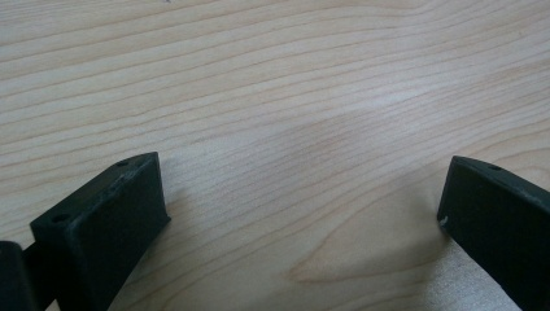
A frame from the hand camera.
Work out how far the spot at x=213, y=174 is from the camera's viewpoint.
0.108 meters.
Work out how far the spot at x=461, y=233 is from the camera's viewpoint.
0.080 meters.
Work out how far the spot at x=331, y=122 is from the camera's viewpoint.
0.117 meters.
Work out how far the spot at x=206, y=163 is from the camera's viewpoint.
0.109 meters.
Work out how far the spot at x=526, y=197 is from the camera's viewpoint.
0.061 meters.
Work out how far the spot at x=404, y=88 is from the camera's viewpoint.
0.124 meters.
